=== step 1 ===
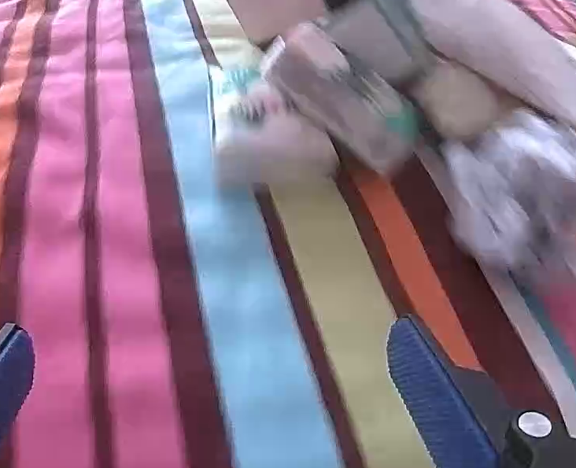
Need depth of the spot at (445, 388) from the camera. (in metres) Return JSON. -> {"estimate_m": 0.089}
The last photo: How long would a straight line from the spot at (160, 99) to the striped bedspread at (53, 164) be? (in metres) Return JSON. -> {"estimate_m": 0.070}
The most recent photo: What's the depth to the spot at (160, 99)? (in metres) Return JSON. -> {"estimate_m": 0.242}
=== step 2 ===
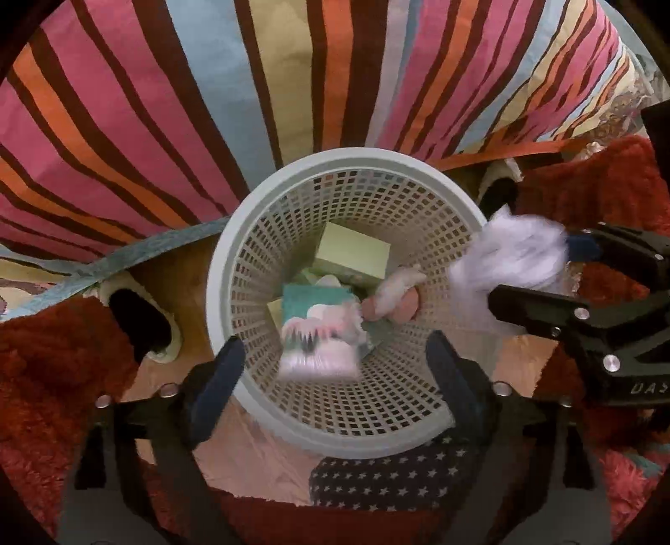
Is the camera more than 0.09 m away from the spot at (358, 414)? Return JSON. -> {"estimate": true}
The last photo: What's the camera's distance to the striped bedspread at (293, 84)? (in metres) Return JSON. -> {"estimate_m": 0.133}
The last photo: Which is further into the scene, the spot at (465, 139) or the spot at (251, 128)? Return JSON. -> {"estimate": "spot at (465, 139)"}
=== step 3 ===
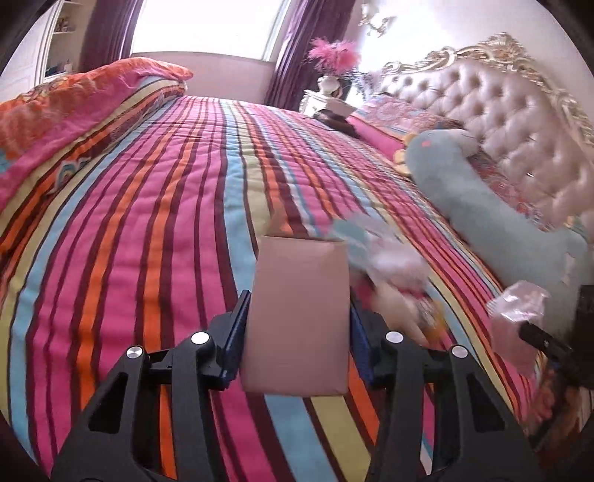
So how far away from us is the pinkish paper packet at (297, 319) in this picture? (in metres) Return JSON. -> {"estimate_m": 0.094}
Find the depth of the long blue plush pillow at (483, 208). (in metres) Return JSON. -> {"estimate_m": 0.512}
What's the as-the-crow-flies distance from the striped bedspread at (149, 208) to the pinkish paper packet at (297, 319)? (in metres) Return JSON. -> {"estimate_m": 0.274}
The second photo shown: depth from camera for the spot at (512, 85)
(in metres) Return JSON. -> {"estimate_m": 0.159}
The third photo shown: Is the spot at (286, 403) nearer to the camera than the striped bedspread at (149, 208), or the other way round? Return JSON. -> {"estimate": "spot at (286, 403)"}
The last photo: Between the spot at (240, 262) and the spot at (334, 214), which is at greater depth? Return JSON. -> {"estimate": "spot at (334, 214)"}
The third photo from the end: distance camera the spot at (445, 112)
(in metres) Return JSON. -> {"estimate_m": 0.215}
